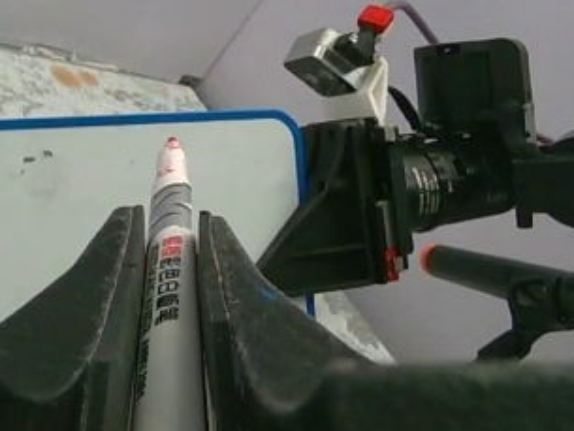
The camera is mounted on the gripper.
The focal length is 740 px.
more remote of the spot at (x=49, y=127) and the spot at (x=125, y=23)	the spot at (x=125, y=23)
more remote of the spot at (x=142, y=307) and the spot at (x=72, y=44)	the spot at (x=72, y=44)
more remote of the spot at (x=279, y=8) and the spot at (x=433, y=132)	the spot at (x=279, y=8)
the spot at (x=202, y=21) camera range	998 mm
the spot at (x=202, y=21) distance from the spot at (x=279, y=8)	112 mm
